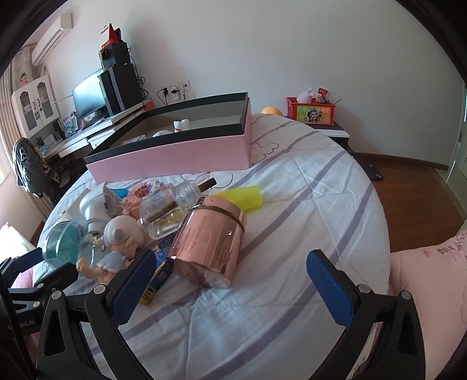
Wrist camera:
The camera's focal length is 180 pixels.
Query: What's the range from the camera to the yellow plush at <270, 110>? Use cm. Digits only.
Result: 104.1
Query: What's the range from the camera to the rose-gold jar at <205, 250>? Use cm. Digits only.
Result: 10.0
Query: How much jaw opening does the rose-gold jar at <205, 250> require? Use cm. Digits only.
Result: 4.2
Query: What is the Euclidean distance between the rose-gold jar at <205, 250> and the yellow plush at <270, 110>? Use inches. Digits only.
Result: 45.4
